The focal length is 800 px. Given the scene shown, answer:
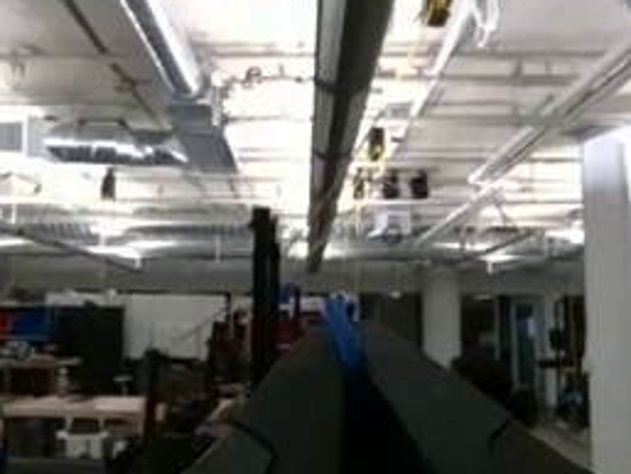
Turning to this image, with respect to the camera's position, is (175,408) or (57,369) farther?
(57,369)

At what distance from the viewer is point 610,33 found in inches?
158.51

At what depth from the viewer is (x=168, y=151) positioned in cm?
521.9

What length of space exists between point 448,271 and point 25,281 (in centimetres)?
291.4

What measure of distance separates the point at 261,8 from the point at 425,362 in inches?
147.44

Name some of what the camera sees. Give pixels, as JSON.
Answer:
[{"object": "wire", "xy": [342, 327]}]

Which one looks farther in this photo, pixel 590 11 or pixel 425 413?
pixel 590 11

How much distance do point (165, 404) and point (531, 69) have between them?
267.2 cm

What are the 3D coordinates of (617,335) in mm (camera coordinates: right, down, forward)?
(1842, 599, 4966)

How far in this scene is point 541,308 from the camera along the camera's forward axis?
5489mm

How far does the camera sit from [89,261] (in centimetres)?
544.5

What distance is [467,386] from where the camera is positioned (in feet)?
0.28

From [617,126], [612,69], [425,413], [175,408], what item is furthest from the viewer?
[617,126]

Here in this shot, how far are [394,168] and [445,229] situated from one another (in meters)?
0.54

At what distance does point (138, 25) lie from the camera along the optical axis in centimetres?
341.6

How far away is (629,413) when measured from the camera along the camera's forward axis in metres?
4.90

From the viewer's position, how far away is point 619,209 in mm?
4998

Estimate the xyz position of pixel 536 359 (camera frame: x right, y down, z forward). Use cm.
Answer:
(146.9, 81.8, 540.6)
